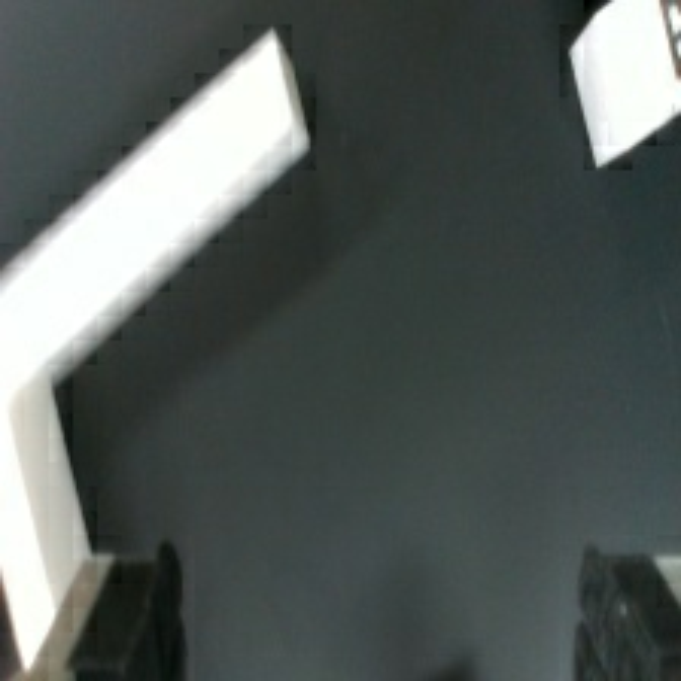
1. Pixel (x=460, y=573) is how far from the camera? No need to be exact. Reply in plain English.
About 221 mm.
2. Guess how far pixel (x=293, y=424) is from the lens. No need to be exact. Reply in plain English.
I'd say 229 mm.
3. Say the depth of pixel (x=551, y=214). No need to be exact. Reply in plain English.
That's 211 mm.
